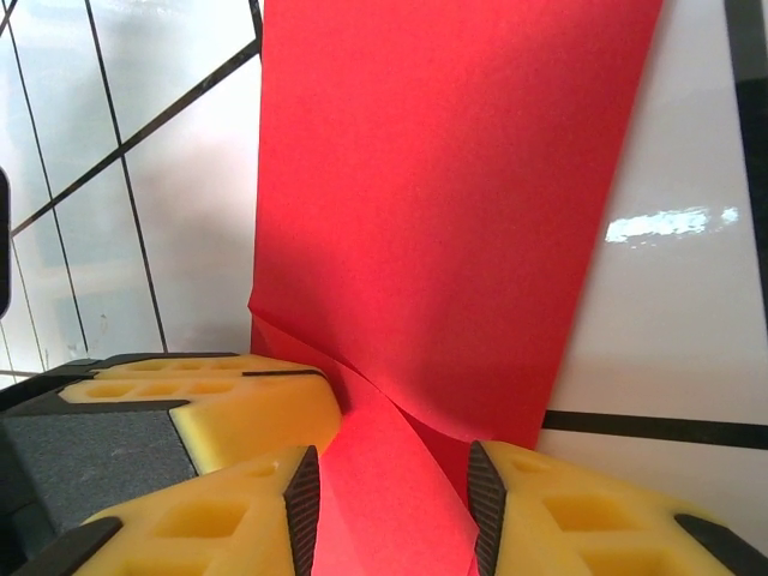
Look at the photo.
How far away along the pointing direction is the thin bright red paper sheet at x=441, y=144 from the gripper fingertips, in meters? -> 0.032
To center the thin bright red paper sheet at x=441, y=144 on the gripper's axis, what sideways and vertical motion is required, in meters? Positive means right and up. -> 0.010, 0.056
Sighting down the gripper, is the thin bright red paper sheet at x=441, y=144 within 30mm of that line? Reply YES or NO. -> NO
